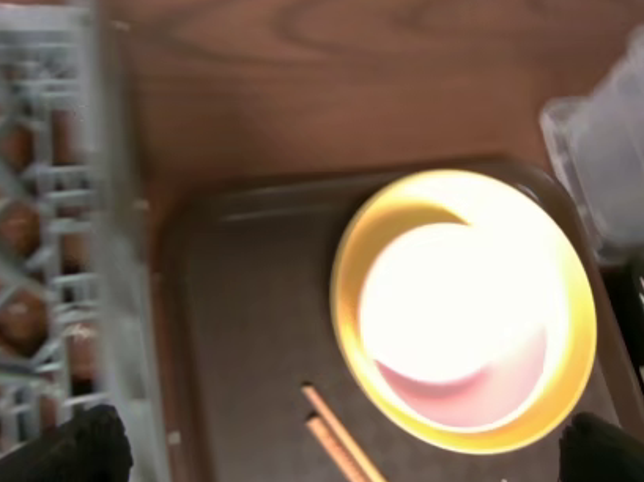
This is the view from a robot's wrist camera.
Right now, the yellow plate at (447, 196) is 11.1 inches from the gripper tips.
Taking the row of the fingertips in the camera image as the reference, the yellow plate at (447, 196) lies above it.
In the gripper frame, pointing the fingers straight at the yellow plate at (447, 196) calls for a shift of 2.8 inches to the right and 1.9 inches down.
